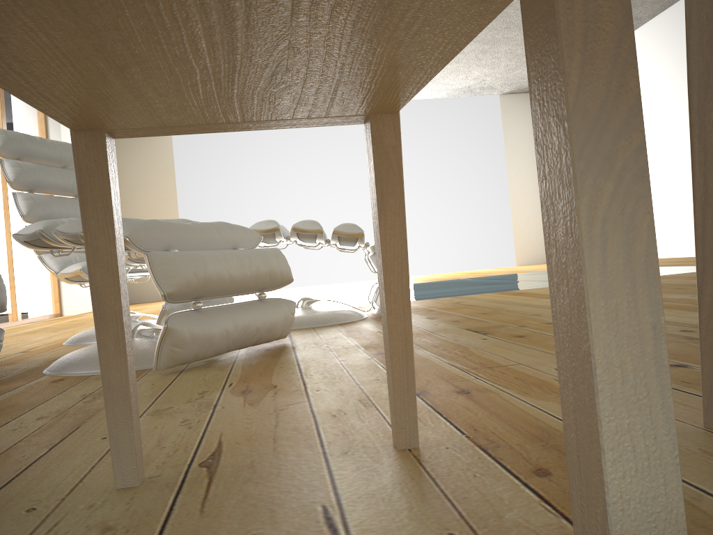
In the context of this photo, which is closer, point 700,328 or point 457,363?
point 700,328

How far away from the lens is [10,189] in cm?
496

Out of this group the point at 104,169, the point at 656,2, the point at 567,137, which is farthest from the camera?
the point at 656,2

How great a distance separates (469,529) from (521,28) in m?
6.42

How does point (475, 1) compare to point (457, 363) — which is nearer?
point (475, 1)

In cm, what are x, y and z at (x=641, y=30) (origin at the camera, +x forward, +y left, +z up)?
(650, -300, 230)

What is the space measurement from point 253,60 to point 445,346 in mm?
1161

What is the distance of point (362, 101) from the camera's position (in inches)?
24.9

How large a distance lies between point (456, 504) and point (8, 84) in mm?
514

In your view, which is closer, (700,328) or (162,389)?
(700,328)

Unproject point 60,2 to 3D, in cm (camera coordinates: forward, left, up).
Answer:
(36, 17, 14)

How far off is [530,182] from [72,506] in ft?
28.5

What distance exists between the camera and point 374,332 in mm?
1995

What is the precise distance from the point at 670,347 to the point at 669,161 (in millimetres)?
5713

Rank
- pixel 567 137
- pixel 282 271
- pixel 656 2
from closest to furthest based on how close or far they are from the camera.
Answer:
pixel 567 137, pixel 282 271, pixel 656 2

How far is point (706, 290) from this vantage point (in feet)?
2.25

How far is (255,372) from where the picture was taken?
141 centimetres

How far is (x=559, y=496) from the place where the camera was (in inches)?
21.6

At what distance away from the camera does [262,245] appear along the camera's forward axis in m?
2.72

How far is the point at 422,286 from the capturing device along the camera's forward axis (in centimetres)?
501

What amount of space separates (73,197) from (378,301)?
1.64m

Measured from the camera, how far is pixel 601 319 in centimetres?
29

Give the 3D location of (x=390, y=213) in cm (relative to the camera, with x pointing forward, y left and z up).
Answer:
(70, -4, 4)
